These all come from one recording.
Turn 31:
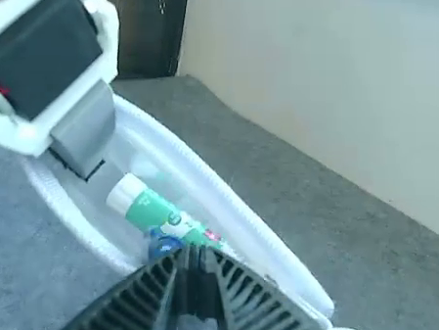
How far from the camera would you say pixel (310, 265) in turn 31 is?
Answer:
Maybe 37 cm.
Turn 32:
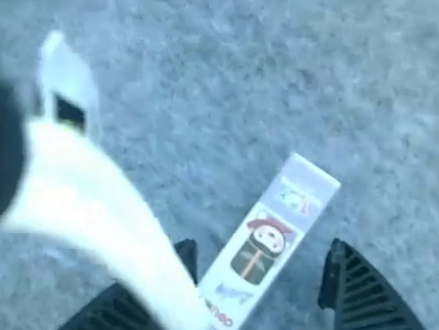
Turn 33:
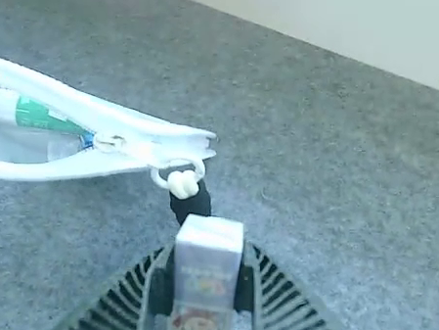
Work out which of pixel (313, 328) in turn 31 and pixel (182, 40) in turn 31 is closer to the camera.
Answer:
Pixel (313, 328) in turn 31 is closest.
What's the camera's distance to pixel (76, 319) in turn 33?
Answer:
9 cm.
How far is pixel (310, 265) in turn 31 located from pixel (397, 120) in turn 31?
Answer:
Roughly 20 cm.
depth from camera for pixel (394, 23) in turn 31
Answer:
I'd estimate 45 cm.
